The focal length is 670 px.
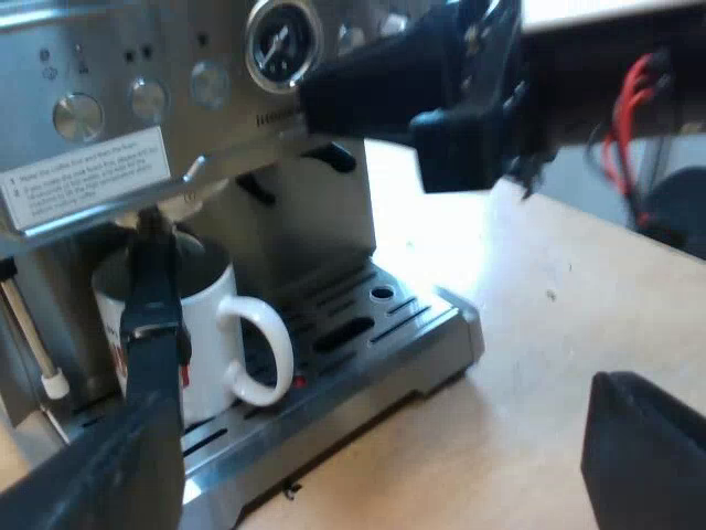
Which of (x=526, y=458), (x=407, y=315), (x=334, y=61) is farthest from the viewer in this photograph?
(x=407, y=315)

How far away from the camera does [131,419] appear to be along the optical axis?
0.335ft

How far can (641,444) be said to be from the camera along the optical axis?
0.324 feet

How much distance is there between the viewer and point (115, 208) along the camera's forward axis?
0.957ft

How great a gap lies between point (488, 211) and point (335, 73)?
55.2cm

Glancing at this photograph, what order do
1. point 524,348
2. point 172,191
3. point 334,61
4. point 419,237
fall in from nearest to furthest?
point 334,61, point 172,191, point 524,348, point 419,237

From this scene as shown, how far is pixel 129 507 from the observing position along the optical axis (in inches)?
3.79

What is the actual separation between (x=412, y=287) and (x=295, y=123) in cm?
23.1

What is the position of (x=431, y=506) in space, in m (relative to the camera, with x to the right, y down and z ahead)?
(0.046, 0.147, 0.439)

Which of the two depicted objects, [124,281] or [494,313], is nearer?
[124,281]

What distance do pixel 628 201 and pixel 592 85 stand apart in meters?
0.036

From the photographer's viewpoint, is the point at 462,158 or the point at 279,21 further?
the point at 279,21

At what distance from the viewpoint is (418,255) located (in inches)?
27.10

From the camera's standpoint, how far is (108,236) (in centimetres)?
40.4

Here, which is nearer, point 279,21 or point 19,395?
point 279,21

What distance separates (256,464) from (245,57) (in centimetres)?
23.5

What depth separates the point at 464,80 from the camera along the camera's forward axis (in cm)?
21.4

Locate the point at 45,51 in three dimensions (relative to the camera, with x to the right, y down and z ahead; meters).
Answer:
(-0.115, -0.084, 0.246)

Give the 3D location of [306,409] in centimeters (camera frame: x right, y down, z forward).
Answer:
(-3.6, 8.3, 43.4)

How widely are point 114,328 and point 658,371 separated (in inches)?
16.45

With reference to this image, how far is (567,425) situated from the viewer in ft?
1.636

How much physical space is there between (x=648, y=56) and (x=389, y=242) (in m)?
0.526

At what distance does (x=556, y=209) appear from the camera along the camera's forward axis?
0.769m
